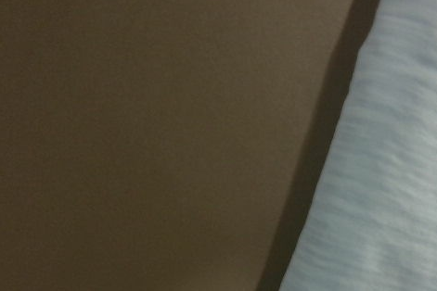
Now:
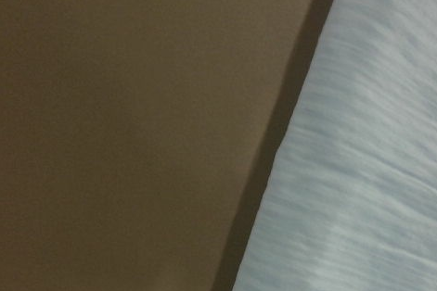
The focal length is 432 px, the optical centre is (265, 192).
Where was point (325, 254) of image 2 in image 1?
[419, 171]
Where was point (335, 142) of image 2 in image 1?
[433, 32]
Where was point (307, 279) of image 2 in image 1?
[398, 200]
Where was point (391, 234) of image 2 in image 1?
out of view
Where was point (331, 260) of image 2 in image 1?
[426, 179]
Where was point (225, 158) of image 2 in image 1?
[304, 48]
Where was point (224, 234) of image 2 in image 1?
[302, 143]
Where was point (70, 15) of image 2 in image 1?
out of view
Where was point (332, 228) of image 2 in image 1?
[428, 139]
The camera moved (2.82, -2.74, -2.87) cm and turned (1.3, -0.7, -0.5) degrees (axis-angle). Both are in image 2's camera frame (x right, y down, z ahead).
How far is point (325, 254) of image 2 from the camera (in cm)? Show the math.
In image 1: (419, 171)
Lens distortion: small
Without the rotation = (419, 171) rotated by (-1.3, 0.7, 0.5) degrees = (425, 182)
Disparity in x = 425 - 325 = 100 px
Pixels from centre = 425 - 265 = 160 px
Depth = (focal length * move right - pixels from centre * move ahead) / disparity = (432 * 2.82 - 160 * (-2.87)) / 100 = (1218.24 - (-459.2)) / 100 = 1677.44 / 100 = 16.8 cm
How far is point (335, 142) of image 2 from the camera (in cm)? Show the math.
In image 1: (433, 32)
Lens distortion: small
Without the rotation = (433, 32) rotated by (-1.3, 0.7, 0.5) degrees = (439, 44)
Disparity in x = 439 - 335 = 104 px
Pixels from centre = 439 - 265 = 174 px
Depth = (focal length * move right - pixels from centre * move ahead) / disparity = (432 * 2.82 - 174 * (-2.87)) / 104 = (1218.24 - (-499.38)) / 104 = 1717.62 / 104 = 16.5 cm
